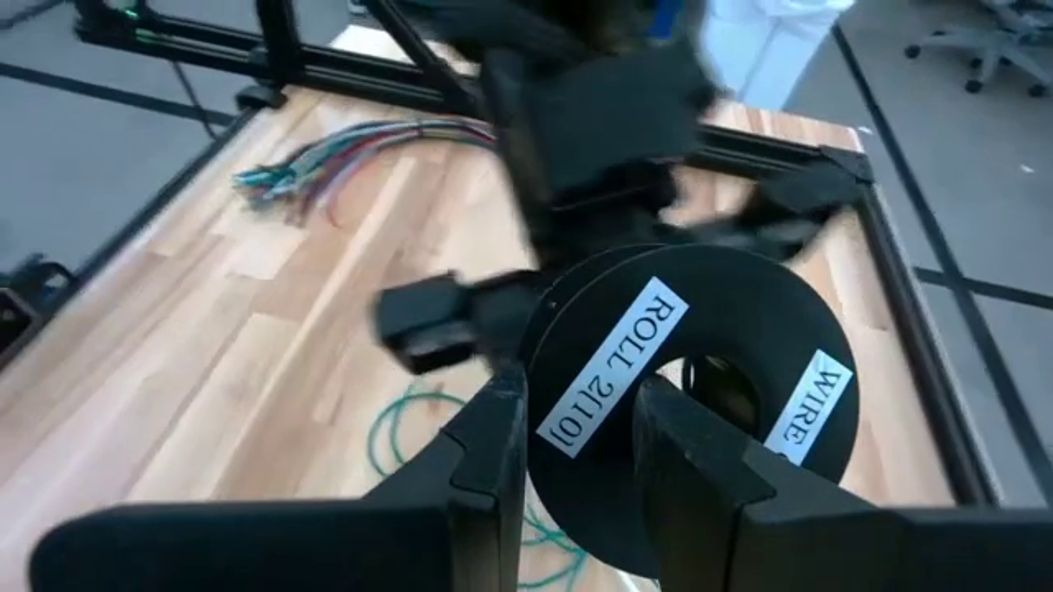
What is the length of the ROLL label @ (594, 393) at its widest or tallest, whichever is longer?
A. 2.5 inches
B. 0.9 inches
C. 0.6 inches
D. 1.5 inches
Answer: D
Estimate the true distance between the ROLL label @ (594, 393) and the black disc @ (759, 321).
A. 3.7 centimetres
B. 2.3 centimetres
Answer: A
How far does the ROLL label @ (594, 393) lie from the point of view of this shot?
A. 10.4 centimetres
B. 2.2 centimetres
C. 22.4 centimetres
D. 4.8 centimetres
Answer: A
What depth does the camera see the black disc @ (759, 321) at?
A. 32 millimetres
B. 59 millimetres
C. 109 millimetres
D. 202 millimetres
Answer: C
